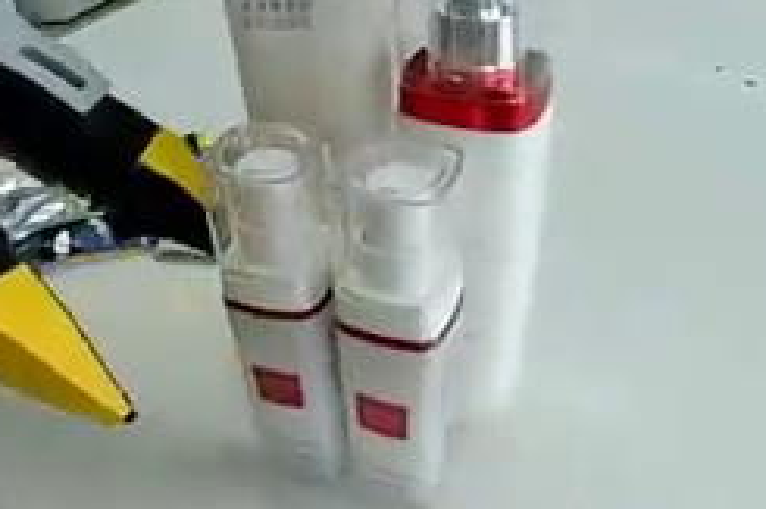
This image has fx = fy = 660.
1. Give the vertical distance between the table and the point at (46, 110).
12.3 centimetres.
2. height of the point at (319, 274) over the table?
9.0 centimetres.
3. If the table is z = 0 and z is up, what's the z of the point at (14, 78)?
13.4 centimetres.
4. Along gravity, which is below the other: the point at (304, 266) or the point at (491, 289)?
The point at (491, 289).
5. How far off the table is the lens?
19.3 centimetres.
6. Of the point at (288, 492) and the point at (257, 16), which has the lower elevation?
The point at (288, 492).
